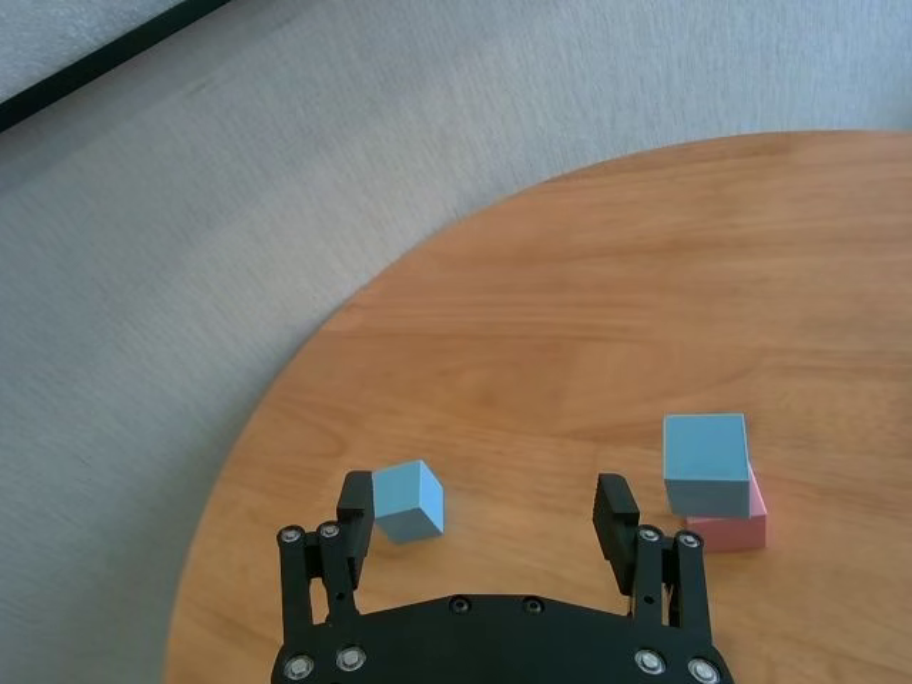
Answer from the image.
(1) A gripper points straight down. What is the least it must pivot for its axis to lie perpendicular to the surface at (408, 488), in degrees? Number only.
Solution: 2
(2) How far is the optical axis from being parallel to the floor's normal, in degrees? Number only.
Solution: 51
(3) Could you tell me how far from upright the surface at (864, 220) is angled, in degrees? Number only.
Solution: 90
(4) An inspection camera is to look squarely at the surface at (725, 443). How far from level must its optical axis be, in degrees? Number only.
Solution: 90
